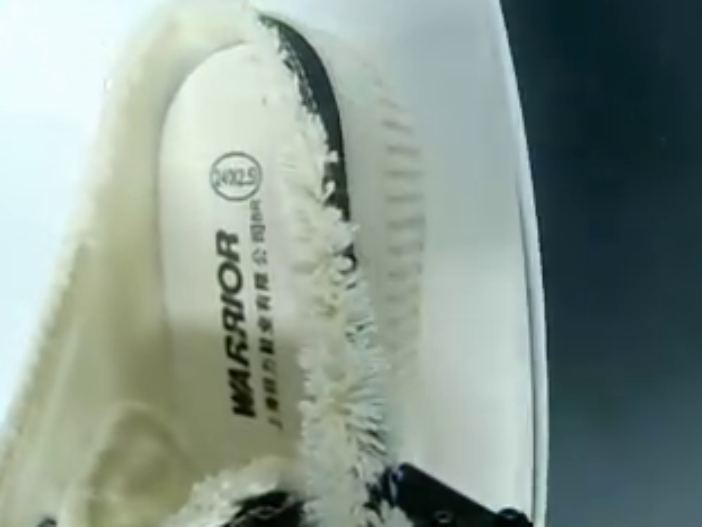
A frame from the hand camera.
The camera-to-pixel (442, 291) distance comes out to 20.7 cm.
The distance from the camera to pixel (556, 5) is 18.1 cm.
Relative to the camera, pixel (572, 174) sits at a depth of 18.4 cm.
